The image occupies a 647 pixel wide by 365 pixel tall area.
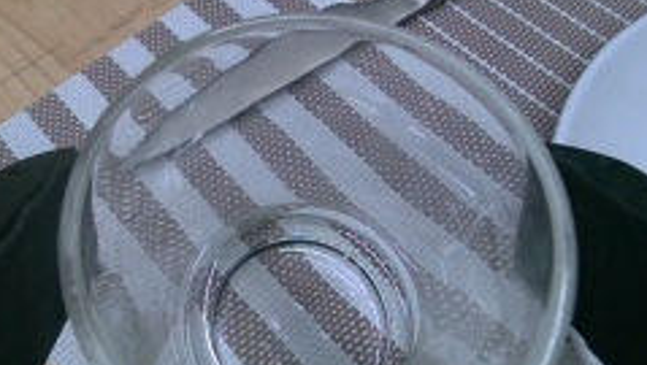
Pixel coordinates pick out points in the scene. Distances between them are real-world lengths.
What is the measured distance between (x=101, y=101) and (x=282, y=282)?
86mm

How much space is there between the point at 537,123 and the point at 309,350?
0.104m

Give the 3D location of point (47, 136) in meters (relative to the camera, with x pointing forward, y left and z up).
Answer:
(0.181, 0.089, 0.015)

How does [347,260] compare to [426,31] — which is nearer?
[347,260]

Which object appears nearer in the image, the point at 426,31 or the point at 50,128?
the point at 50,128

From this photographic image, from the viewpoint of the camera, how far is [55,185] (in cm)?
7.8

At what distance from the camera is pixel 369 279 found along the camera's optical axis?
0.165 meters

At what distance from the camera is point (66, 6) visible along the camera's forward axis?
204mm

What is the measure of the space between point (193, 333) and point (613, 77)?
144mm

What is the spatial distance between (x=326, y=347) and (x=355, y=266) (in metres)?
0.024

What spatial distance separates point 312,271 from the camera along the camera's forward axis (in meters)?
0.166

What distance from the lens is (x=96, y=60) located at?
0.195 metres

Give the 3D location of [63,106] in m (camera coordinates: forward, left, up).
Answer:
(0.186, 0.086, 0.025)

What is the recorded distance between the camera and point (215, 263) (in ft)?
0.526

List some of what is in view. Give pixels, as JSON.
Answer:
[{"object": "knife", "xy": [391, 17]}, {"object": "glass", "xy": [315, 247]}]

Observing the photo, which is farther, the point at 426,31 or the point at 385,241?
the point at 426,31

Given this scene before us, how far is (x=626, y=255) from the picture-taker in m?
0.079

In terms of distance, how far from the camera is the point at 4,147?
7.02 inches
